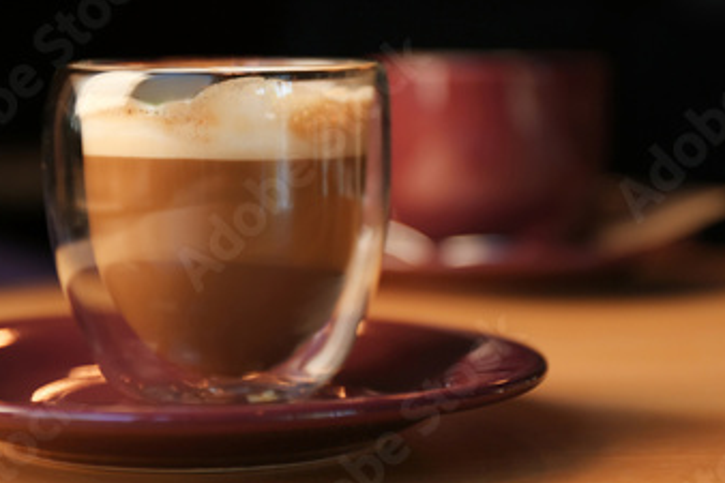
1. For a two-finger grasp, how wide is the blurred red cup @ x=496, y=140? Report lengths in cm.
roughly 7.4 cm
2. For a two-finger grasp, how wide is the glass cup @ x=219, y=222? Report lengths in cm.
roughly 7.8 cm
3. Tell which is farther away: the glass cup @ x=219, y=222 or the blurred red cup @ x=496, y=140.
the blurred red cup
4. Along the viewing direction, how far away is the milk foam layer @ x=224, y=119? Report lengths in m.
roughly 0.497 m
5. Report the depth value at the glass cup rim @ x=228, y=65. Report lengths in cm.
roughly 53.7 cm
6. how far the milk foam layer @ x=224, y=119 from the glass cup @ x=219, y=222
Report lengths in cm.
roughly 2.4 cm
